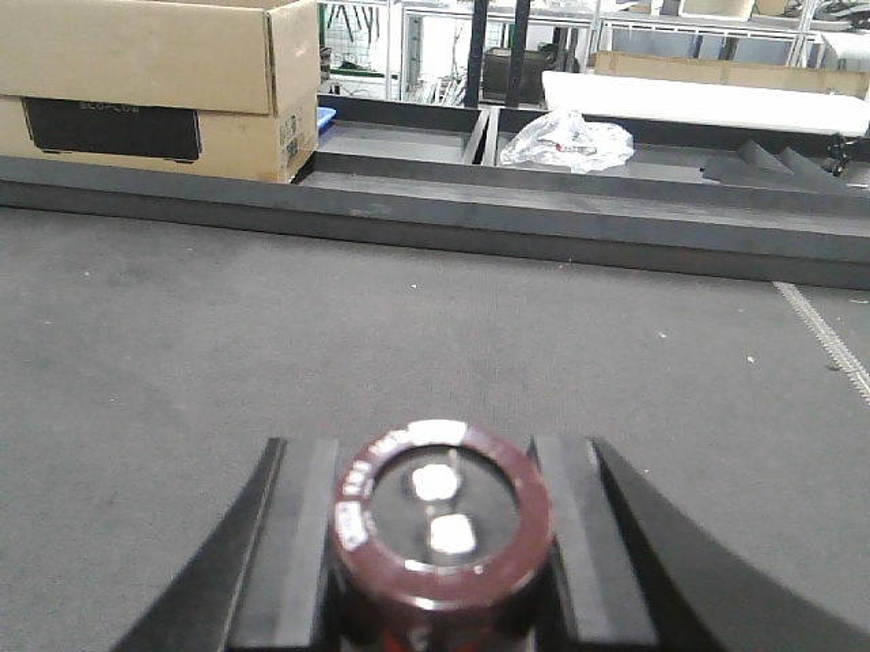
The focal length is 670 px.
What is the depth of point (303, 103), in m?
1.09
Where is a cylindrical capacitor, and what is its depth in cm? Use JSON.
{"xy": [442, 522], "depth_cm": 8.6}
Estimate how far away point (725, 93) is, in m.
2.34
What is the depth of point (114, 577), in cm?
47.0
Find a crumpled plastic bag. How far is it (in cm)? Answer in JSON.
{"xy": [564, 140], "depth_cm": 165.3}
